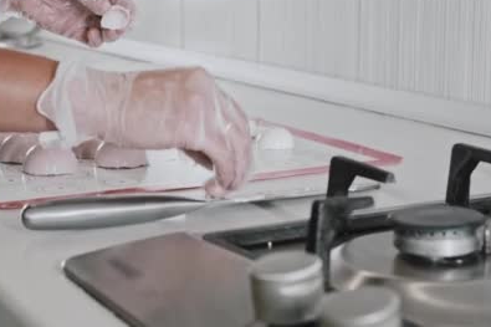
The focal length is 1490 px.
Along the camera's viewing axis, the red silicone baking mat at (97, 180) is 1.53 metres out.
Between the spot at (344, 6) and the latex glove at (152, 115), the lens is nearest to the latex glove at (152, 115).
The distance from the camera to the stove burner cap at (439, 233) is 1.11 metres.
